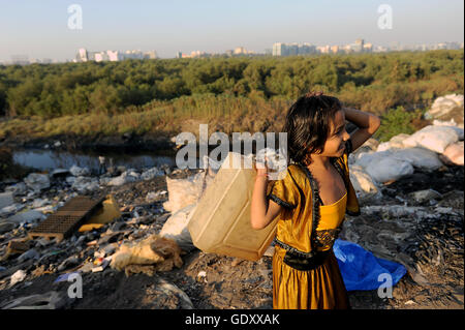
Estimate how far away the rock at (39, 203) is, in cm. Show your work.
Opposite edges: (32, 205), (50, 201)
Physical size ≈ 28.6 cm
Size in the image = sqrt((50 - 32)^2 + (205 - 201)^2) = 18 px
Focal length ≈ 290 px
Distance from the camera = focal length * physical size / size in the image = 290 * 28.6 / 18 = 460.8 cm
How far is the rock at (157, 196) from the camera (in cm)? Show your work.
Opposite edges: (145, 197), (166, 195)
Physical size ≈ 32.4 cm
Size in the image = sqrt((166 - 145)^2 + (197 - 195)^2) = 21 px
Distance from the camera = focal length * physical size / size in the image = 290 * 32.4 / 21 = 447.4 cm
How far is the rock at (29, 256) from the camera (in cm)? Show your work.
Opposite edges: (17, 259), (39, 253)
Physical size ≈ 24.5 cm
Size in the image = sqrt((39 - 17)^2 + (259 - 253)^2) = 23 px
Distance from the camera = focal length * physical size / size in the image = 290 * 24.5 / 23 = 308.9 cm
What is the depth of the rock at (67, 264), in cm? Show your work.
Opposite edges: (57, 271), (78, 257)
Physical size ≈ 23.9 cm
Size in the image = sqrt((78 - 57)^2 + (271 - 257)^2) = 25 px
Distance from the camera = focal length * physical size / size in the image = 290 * 23.9 / 25 = 277.2 cm
